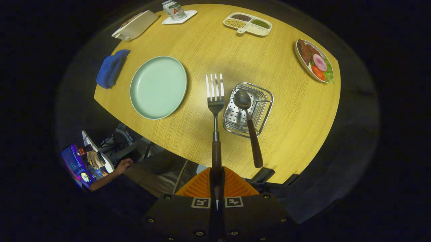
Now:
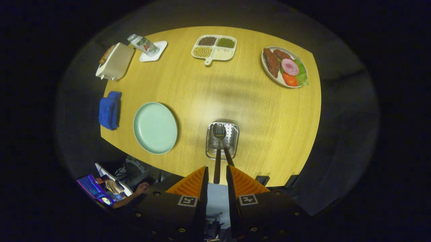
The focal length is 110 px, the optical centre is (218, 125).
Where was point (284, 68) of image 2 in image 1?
[315, 61]
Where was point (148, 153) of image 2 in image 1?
[139, 116]
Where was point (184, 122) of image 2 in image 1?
[196, 83]
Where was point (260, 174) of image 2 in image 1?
[266, 166]
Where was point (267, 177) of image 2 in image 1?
[272, 171]
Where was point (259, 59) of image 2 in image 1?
[292, 46]
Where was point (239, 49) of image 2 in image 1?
[273, 32]
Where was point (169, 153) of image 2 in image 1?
[167, 120]
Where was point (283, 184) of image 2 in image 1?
[282, 182]
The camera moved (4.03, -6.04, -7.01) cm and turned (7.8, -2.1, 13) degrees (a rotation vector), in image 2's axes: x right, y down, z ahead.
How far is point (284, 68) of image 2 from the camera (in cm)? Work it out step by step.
Match in image 1: (315, 61)
Lens distortion: too large to triangulate
Depth: about 27.7 cm
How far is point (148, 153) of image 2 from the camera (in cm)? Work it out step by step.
Match in image 1: (139, 116)
Lens distortion: too large to triangulate
Depth: about 38.5 cm
